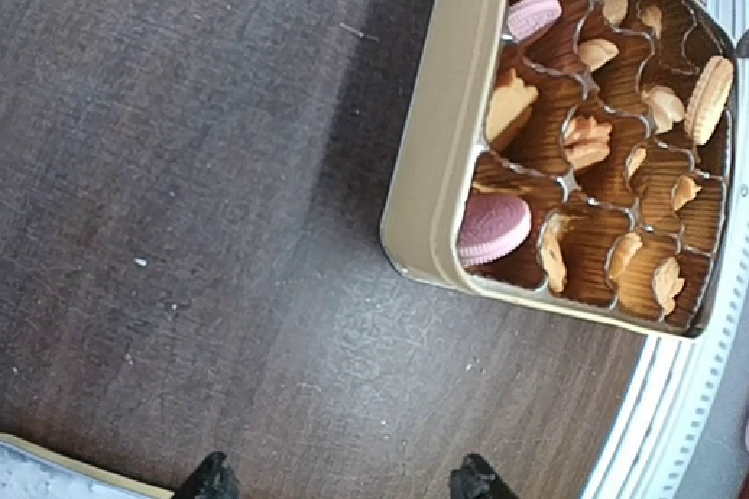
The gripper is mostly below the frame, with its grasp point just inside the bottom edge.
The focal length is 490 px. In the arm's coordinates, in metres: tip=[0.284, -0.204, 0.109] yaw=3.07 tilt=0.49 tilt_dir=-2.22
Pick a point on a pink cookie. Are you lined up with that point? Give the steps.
Pink cookie: pixel (498, 220)
Going straight down, the gripper lands at: (272, 353)
Gap right in the image: about 0.080 m
Gap up in the image: about 0.055 m
Image right, in the arm's axes = (cos(yaw), sin(yaw)) = (cos(3.07), sin(3.07)) = (-0.997, 0.072)
Image up, in the arm's axes = (-sin(yaw), cos(yaw)) = (-0.072, -0.997)
Move = gap right * image right + gap up * image up = 0.080 * (-0.997, 0.072) + 0.055 * (-0.072, -0.997) = (-0.084, -0.049) m
Target = tip + move = (0.284, -0.204) + (-0.084, -0.049) = (0.200, -0.253) m
Distance to move = sqrt((-0.084)^2 + (-0.049)^2) = 0.097 m
Lined up (within 0.02 m)? 0.097 >= 0.02, so no
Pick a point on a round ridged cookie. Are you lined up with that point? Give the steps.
Round ridged cookie: pixel (713, 88)
Going straight down, the gripper lands at: (272, 353)
Gap right in the image: about 0.208 m
Gap up in the image: about 0.122 m
Image right, in the arm's axes = (cos(yaw), sin(yaw)) = (cos(3.07), sin(3.07)) = (-0.997, 0.072)
Image up, in the arm's axes = (-sin(yaw), cos(yaw)) = (-0.072, -0.997)
Move = gap right * image right + gap up * image up = 0.208 * (-0.997, 0.072) + 0.122 * (-0.072, -0.997) = (-0.216, -0.107) m
Target = tip + move = (0.284, -0.204) + (-0.216, -0.107) = (0.068, -0.311) m
Distance to move = sqrt((-0.216)^2 + (-0.107)^2) = 0.241 m
Lined up (within 0.02 m)? 0.241 >= 0.02, so no
